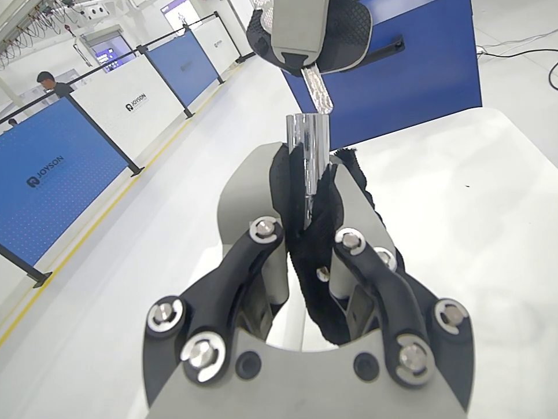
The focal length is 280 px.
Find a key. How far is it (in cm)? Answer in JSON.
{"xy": [318, 91], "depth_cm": 13.5}
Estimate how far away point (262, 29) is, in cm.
13.5
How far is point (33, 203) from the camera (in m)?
2.28
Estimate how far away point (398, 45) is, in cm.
55.4
